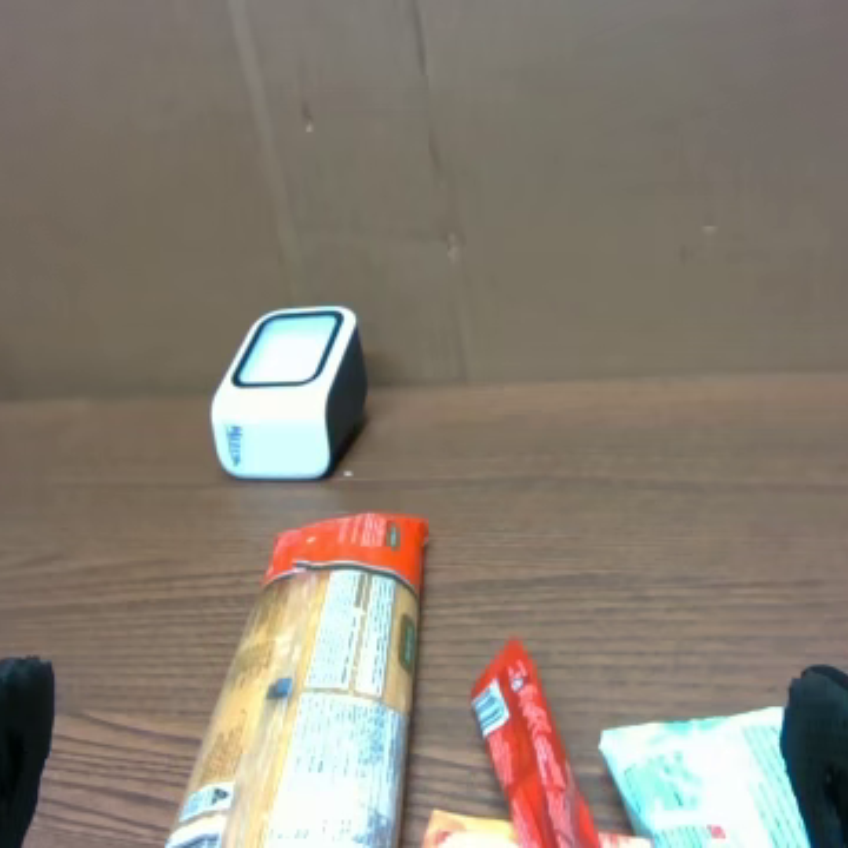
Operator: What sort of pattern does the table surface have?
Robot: It has a brown wood-grain pattern with darker streaks.
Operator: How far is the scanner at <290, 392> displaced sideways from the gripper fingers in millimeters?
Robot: left by 94
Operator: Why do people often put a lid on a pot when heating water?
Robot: A lid traps heat and steam, so the water boils faster.
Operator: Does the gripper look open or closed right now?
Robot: It's open
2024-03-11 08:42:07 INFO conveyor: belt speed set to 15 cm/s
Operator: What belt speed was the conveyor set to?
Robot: 15 cm/s
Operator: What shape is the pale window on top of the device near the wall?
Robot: Square
